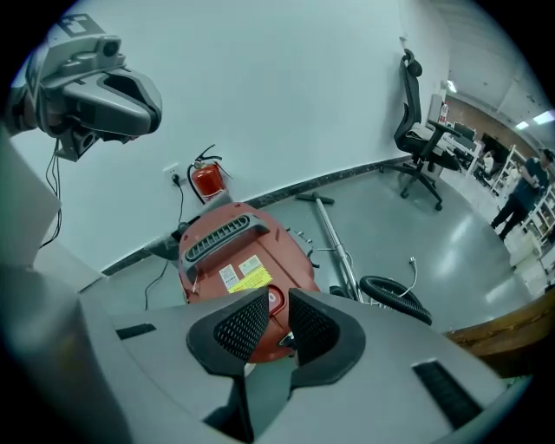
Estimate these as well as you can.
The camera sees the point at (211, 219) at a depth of 237 mm.
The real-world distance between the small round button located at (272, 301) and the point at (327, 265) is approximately 508 mm.
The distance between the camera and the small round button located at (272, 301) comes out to 154 mm.
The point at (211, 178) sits 505 mm from the camera.
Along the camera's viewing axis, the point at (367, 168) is 1049 mm out.
